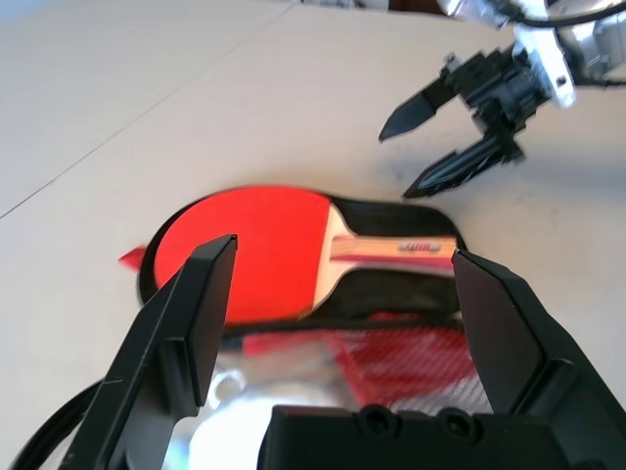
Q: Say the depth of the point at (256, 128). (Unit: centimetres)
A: 47.4
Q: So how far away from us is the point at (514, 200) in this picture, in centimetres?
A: 36.5
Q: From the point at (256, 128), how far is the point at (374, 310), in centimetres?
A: 28.8
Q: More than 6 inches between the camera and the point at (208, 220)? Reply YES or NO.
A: YES
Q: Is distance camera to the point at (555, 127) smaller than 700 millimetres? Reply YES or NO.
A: YES
